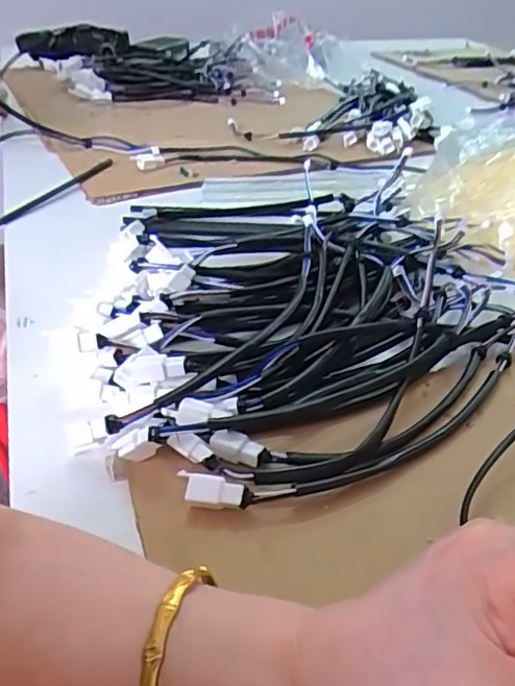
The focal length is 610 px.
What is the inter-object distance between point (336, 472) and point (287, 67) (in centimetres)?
110.9

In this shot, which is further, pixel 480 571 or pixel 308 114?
pixel 308 114

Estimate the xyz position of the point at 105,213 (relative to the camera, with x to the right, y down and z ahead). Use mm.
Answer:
(-173, -147, 738)

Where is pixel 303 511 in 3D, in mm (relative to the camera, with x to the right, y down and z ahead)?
(25, 91, 320)

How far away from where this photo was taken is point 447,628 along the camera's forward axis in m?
0.168

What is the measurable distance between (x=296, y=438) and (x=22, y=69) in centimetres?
130.6

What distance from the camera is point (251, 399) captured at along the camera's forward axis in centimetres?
37.9

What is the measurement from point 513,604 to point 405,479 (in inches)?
6.79

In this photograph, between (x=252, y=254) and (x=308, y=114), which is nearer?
(x=252, y=254)

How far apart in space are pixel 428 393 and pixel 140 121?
0.842m

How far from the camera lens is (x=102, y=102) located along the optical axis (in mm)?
1104

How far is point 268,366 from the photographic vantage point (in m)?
0.398

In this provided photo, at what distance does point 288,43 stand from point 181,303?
1.062m

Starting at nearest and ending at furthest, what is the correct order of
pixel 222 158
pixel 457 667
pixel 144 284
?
pixel 457 667, pixel 144 284, pixel 222 158

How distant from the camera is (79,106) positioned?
1.100 metres

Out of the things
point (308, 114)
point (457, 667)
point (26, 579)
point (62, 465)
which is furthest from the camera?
point (308, 114)

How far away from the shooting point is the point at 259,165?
0.825 meters

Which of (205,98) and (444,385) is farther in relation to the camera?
(205,98)

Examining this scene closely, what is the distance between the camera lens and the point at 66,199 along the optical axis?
0.729 meters

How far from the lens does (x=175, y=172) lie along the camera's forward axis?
801mm

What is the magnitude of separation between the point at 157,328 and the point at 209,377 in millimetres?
67

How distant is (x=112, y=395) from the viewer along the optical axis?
0.398 meters

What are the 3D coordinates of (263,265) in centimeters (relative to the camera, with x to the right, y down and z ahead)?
(0.6, -6.7, 55.2)
